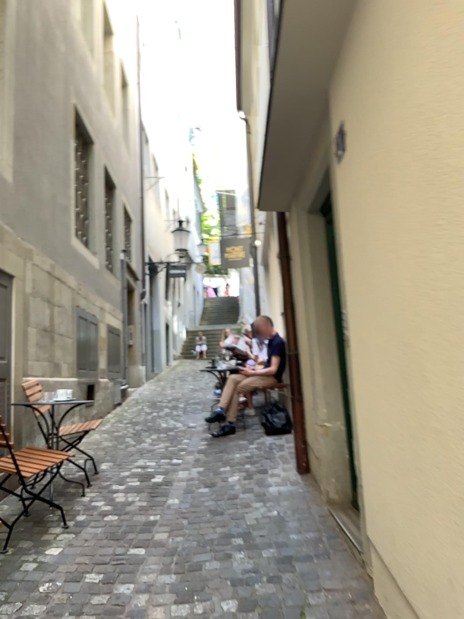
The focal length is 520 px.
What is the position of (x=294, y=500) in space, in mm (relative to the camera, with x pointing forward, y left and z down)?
(3668, -436, 1357)

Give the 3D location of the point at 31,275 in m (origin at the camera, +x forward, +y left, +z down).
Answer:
(4.75, 1.84, -0.29)

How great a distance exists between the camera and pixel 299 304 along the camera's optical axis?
401 centimetres

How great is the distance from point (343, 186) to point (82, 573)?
7.84 ft

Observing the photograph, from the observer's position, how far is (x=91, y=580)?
266 cm

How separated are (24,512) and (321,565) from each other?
6.77 ft

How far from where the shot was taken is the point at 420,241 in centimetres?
149

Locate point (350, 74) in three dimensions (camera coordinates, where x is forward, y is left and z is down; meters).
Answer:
(2.21, -0.50, -0.99)

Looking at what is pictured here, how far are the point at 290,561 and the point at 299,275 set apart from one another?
2.04 meters

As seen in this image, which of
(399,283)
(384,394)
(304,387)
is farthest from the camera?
(304,387)

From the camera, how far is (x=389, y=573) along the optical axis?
205 cm

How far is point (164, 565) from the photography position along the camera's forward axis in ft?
9.15

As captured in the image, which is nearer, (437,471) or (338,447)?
(437,471)

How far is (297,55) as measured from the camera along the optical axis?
7.84ft

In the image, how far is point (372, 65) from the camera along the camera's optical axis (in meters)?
1.89

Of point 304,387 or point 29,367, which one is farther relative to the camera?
point 29,367

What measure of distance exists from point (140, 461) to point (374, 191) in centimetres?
381

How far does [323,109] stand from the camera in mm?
2742

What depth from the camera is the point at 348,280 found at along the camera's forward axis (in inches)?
97.2

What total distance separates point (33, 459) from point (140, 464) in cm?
169

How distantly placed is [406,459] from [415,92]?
1144 mm

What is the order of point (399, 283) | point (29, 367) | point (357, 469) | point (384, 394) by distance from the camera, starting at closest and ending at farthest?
point (399, 283) < point (384, 394) < point (357, 469) < point (29, 367)

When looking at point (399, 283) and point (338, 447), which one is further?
point (338, 447)
